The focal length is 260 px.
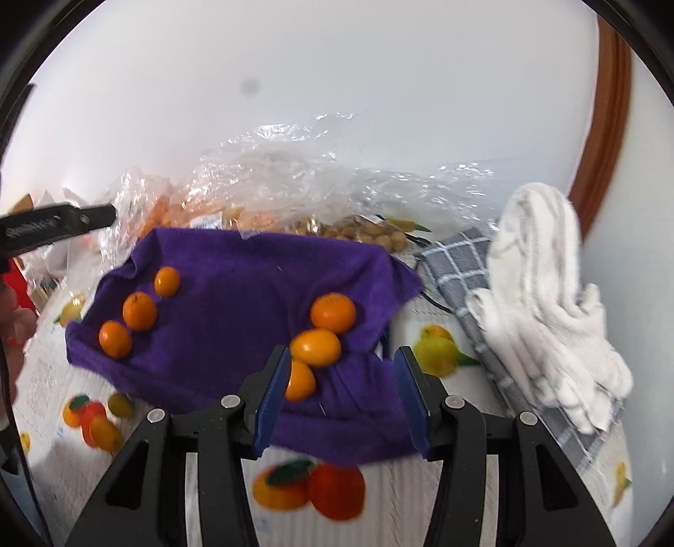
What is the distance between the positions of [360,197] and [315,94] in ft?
0.587

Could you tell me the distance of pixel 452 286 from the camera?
0.858 feet

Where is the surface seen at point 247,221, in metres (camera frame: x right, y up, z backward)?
(-0.122, 0.083, -0.308)

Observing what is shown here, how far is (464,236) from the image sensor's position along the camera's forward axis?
0.994ft

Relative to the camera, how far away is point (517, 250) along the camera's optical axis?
0.864 ft

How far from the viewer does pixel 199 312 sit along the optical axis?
24.7cm

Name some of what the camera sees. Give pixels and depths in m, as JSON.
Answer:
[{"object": "tablecloth", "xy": [421, 497], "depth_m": 0.142}, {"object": "white towel", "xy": [544, 286], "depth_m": 0.190}, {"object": "checked towel", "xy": [459, 261], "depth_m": 0.281}, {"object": "purple cloth", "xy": [236, 290], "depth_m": 0.273}]

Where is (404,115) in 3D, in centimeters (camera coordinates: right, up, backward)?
(8.8, 24.4, -30.5)

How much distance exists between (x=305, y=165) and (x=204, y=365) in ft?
0.888

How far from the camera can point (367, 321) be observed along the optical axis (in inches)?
9.14

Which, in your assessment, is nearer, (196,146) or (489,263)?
(489,263)

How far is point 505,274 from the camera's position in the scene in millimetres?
254

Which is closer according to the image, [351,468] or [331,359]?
[351,468]

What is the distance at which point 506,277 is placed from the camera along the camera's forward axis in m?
0.249

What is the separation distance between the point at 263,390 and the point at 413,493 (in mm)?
160

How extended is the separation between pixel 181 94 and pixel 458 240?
0.471 m

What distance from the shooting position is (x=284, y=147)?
30.3 cm
